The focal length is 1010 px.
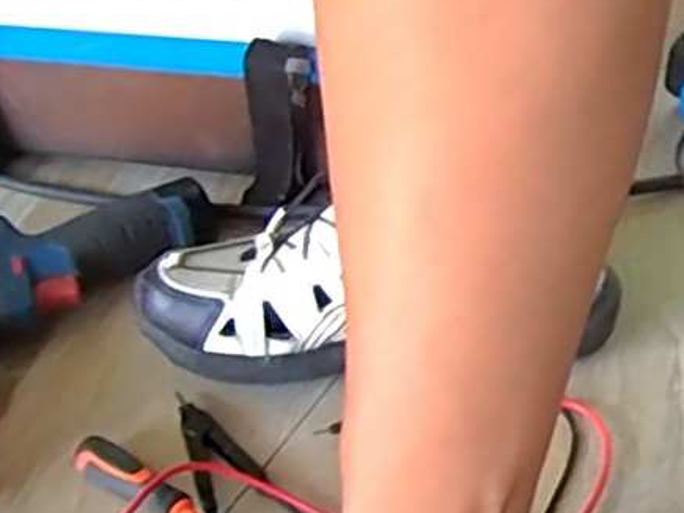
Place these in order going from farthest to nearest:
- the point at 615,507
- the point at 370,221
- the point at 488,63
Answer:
the point at 615,507
the point at 370,221
the point at 488,63

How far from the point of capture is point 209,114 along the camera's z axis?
28.05 inches

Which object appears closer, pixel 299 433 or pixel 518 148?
pixel 518 148

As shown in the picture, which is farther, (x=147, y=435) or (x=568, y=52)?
(x=147, y=435)

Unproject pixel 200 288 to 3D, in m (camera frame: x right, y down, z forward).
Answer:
(-0.080, 0.018, 0.572)

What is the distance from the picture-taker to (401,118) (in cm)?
26.6

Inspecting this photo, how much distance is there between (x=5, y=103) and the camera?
2.567 feet

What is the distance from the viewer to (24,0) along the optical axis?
27.95 inches

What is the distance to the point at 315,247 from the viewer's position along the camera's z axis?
1.822ft

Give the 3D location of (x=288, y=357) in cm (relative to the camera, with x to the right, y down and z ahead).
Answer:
(-3.1, 5.8, 57.7)

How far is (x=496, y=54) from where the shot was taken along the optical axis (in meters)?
0.255

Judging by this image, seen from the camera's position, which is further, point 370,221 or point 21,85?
point 21,85

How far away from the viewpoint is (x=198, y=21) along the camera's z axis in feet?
2.195

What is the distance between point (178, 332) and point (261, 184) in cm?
17.2

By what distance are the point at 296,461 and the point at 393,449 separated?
0.848 ft

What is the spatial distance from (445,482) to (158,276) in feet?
1.044

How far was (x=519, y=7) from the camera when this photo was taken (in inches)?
9.89

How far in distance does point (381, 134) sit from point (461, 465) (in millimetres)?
100

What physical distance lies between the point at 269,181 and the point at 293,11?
0.409 ft

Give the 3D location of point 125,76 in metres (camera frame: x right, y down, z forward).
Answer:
(-0.156, -0.129, 0.726)

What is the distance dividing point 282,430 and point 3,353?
0.187 meters

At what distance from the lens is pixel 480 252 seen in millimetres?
275

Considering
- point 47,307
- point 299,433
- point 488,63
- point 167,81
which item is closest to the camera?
point 488,63
